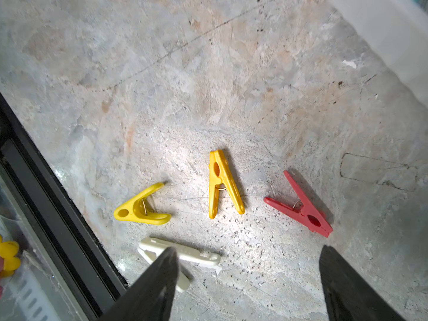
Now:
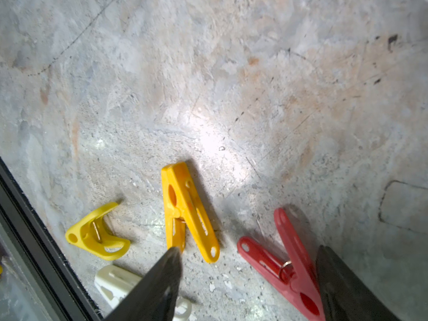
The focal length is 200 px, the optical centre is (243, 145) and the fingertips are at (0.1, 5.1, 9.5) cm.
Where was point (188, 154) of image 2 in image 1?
[224, 145]
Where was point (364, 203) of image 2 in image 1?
[332, 167]
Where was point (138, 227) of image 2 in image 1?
[178, 202]
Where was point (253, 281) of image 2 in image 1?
[267, 229]
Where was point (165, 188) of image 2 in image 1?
[211, 165]
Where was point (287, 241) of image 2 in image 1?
[295, 186]
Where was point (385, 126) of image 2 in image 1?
[340, 125]
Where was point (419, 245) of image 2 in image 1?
[361, 188]
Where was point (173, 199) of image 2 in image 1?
[216, 171]
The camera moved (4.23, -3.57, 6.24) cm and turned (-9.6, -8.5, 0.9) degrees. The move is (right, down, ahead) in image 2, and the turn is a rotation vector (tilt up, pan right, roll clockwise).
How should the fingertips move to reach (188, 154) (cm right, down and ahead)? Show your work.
In image 1: (224, 145)
Lens distortion: small
Corrected for the turn = (224, 145) rotated by (9.6, 8.5, -0.9) degrees = (253, 111)
Disparity in x = 253 − 188 = 65 px
Pixels from centre = 253 − 243 = 10 px
Depth = (focal length × move right − pixels from centre × move ahead) / disparity = (200 × 4.23 − 10 × 6.24) / 65 = (846 − 62.4) / 65 = 783.6 / 65 = 12.1 cm
Right of the camera = (x − centre x) × depth / focal length = (188 − 243) × 12.1 / 200 = -3.3 cm
Down from the camera = (y − centre y) × depth / focal length = (154 − 145) × 12.1 / 200 = 0.5 cm
Offset = (right, down, depth) − fingertips = (-3.3, 0.5, 12.1) − (0.1, 5.1, 9.5) = (-3.4, -4.6, 2.6) cm
Between the fingers? no
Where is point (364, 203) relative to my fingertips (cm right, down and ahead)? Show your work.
In image 1: (332, 167)
Lens distortion: small
Corrected for the turn = (332, 167) rotated by (9.6, 8.5, -0.9) degrees = (370, 132)
Disparity in y = 132 − 203 = -71 px
Pixels from centre = 132 − 145 = -13 px
Depth = (focal length × move down − pixels from centre × move ahead) / disparity = (200 × (-3.57) − (-13) × 6.24) / (-71) = (-714 − (-81.12)) / (-71) = -632.88 / (-71) = 8.9 cm
Right of the camera ≈ 5.4 cm
Down from the camera ≈ 2.4 cm
Offset = (right, down, depth) − fingertips = (5.4, 2.4, 8.9) − (0.1, 5.1, 9.5) = (5.3, -2.7, -0.6) cm
Between the fingers? no
